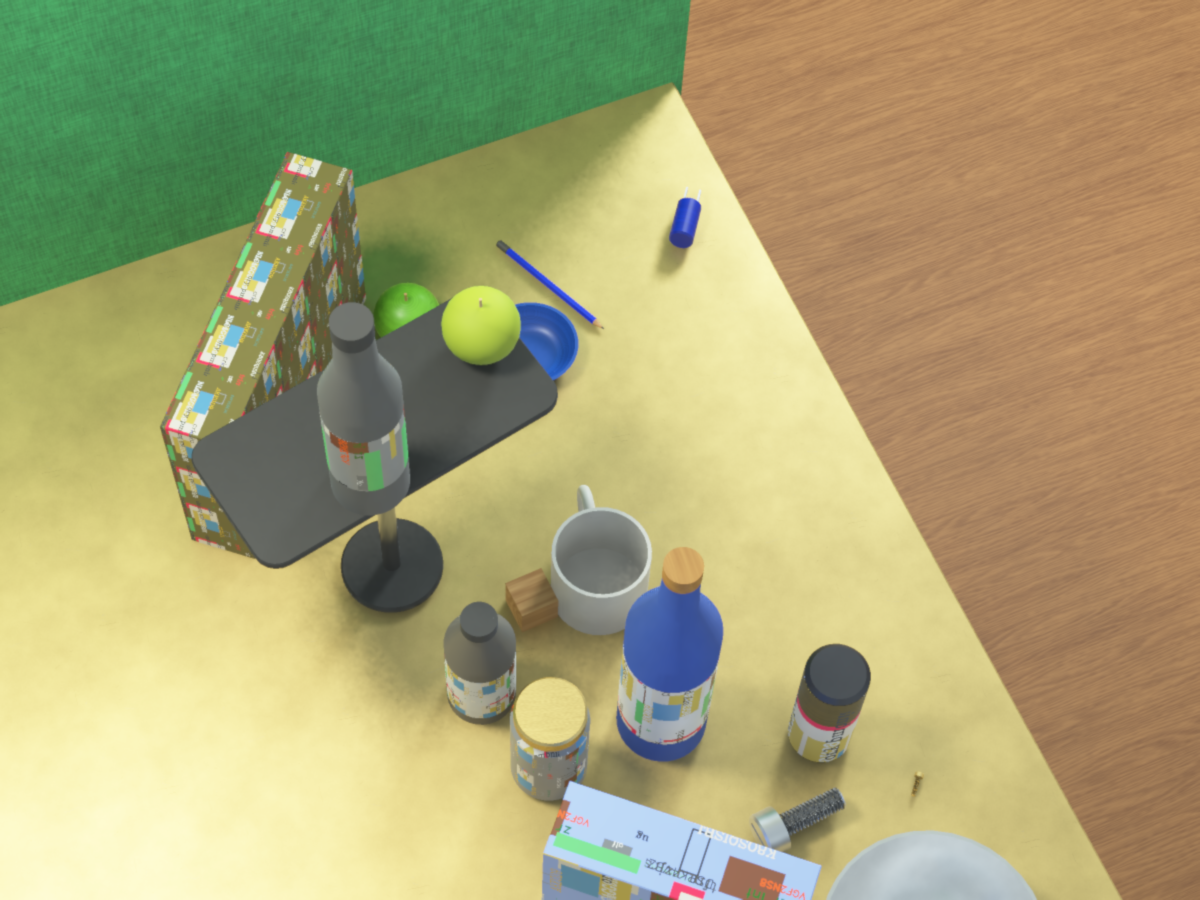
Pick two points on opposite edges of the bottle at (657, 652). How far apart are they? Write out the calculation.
True size: about 7.3 cm
Opposite edges: (623, 648), (718, 660)
Size in pixels = sqrt((718 - 623)^2 + (660 - 648)^2) = 96 px
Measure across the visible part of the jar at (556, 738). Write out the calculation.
True size: about 6.1 cm
Opposite edges: (510, 738), (588, 738)
Size in pixels = 588 - 510 = 78 px
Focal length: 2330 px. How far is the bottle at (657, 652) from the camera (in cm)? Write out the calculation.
Distance from the camera = focal length * true size / size in pixels = 2330 * 7.3 / 96 = 177.2 cm
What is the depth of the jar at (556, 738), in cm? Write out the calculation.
Distance from the camera = focal length * true size / size in pixels = 2330 * 6.1 / 78 = 182.2 cm
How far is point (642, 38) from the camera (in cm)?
218.9
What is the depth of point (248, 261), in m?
1.917
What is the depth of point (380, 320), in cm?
208.4
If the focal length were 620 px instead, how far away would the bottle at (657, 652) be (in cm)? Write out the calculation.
Distance from the camera = focal length * true size / size in pixels = 620 * 7.3 / 96 = 47.1 cm
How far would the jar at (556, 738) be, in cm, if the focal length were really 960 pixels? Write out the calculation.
Distance from the camera = focal length * true size / size in pixels = 960 * 6.1 / 78 = 75.1 cm
